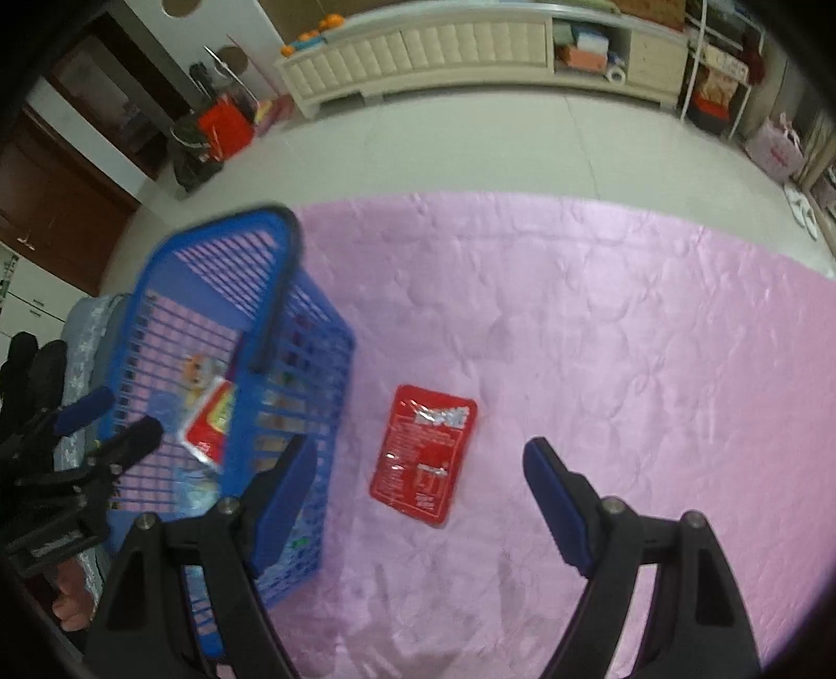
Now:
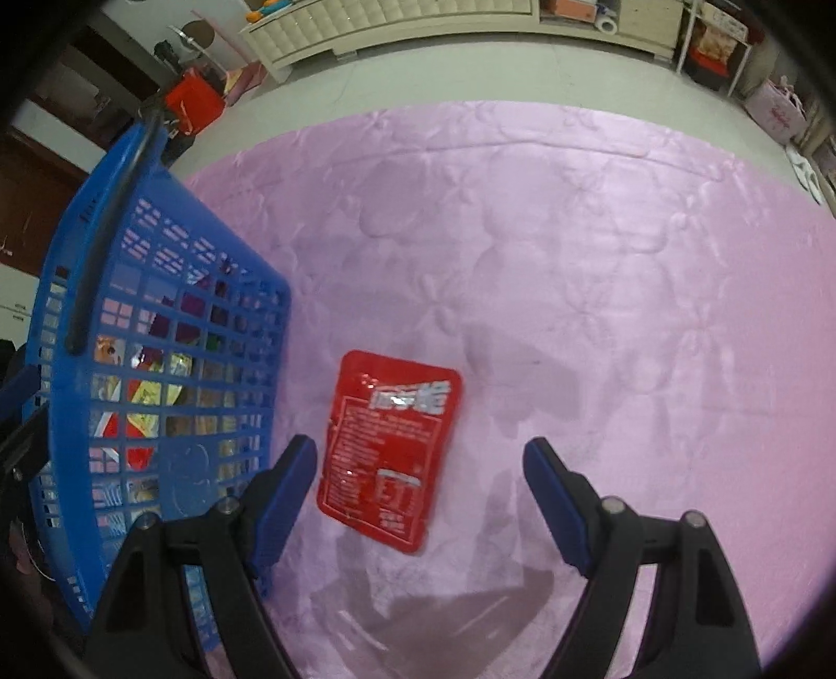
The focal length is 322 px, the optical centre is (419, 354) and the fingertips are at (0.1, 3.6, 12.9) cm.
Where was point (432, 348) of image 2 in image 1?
[458, 385]
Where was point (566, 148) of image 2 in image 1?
[559, 239]
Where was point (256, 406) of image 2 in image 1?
[324, 418]
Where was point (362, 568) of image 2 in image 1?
[400, 539]
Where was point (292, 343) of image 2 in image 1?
[356, 376]
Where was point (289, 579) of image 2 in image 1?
[337, 553]
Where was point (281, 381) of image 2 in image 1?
[347, 402]
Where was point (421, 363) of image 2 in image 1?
[450, 394]
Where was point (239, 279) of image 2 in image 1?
[322, 323]
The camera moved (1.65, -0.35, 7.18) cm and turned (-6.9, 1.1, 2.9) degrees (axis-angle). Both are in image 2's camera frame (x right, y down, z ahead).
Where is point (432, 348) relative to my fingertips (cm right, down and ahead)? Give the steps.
Same point in image 1: (458, 385)
Lens distortion: small
Corrected for the turn = (458, 385) rotated by (6.9, -1.1, -2.9) degrees = (452, 344)
Disparity in x = 452 − 432 = 20 px
Pixels from centre = 452 − 419 = 33 px
Depth = (focal length × move right − pixels from centre × move ahead) ÷ disparity = (322 × 1.65 − 33 × 7.18) ÷ 20 = (531.3 − 236.94) ÷ 20 = 294.36 ÷ 20 = 14.7 cm
Right of the camera = (x − centre x) × depth ÷ focal length = (432 − 419) × 14.7 ÷ 322 = 0.6 cm
Down from the camera = (y − centre y) × depth ÷ focal length = (348 − 354) × 14.7 ÷ 322 = -0.3 cm
From the fingertips = (right, down, depth) − fingertips = (0.6, -0.3, 14.7) − (0.1, 3.6, 12.9) = (0.5, -3.9, 1.8) cm
Would the fingertips close on that exact spot? no
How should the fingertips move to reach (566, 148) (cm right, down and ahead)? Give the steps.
Same point in image 1: (559, 239)
Lens distortion: too large to triangulate
Depth ≈ 14.4 cm
Right of the camera ≈ 8.5 cm
Down from the camera ≈ -12.1 cm
From the fingertips = (right, down, depth) − fingertips = (8.5, -12.1, 14.4) − (0.1, 3.6, 12.9) = (8.4, -15.7, 1.5) cm
Would the fingertips close on that exact spot? no
